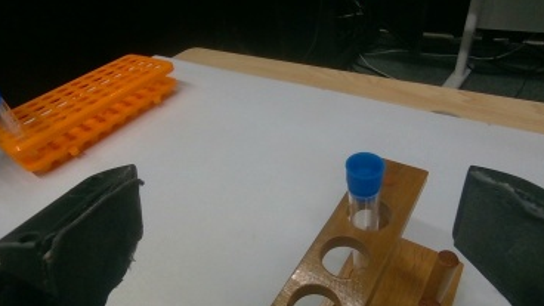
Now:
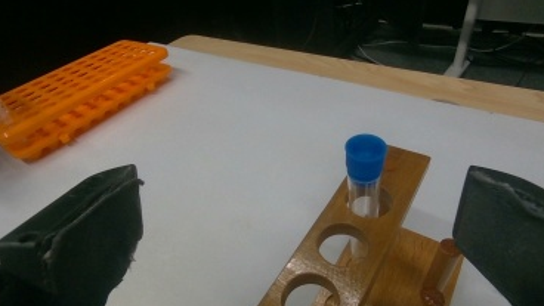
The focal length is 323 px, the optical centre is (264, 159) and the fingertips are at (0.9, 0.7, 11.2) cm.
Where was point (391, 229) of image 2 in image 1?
[390, 241]
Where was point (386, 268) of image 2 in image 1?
[387, 278]
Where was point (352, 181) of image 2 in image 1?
[353, 196]
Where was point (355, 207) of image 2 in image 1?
[356, 220]
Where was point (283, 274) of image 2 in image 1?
[288, 285]
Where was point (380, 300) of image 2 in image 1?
out of view
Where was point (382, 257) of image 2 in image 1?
[382, 269]
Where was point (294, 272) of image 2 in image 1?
[299, 283]
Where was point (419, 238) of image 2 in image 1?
[418, 249]
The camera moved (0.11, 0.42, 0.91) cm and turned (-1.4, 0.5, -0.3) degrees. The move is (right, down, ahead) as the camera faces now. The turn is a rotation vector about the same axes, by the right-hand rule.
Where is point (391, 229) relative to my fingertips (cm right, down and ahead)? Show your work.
In image 1: (390, 241)
Lens distortion: small
Corrected for the turn = (390, 241) rotated by (1.4, -0.5, 0.3) degrees = (386, 233)
Shift in x = 386 - 391 = -5 px, too small to triangulate
Estimated depth: about 14.5 cm
Right of the camera = (x - centre x) * depth / focal length = (391 - 264) * 14.5 / 323 = 5.7 cm
Down from the camera = (y - centre y) * depth / focal length = (229 - 159) * 14.5 / 323 = 3.1 cm
Offset = (right, down, depth) - fingertips = (5.7, 3.1, 14.5) - (0.9, 0.7, 11.2) = (4.8, 2.4, 3.3) cm
Between the fingers? no
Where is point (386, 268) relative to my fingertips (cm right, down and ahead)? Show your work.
In image 1: (387, 278)
Lens distortion: small
Corrected for the turn = (387, 278) rotated by (1.4, -0.5, 0.3) degrees = (382, 269)
Shift in x = 382 - 386 = -4 px, too small to triangulate
Estimated depth: about 20.4 cm
Right of the camera = (x - centre x) * depth / focal length = (386 - 264) * 20.4 / 323 = 7.7 cm
Down from the camera = (y - centre y) * depth / focal length = (268 - 159) * 20.4 / 323 = 6.9 cm
Offset = (right, down, depth) - fingertips = (7.7, 6.9, 20.4) - (0.9, 0.7, 11.2) = (6.8, 6.2, 9.2) cm
Between the fingers? no
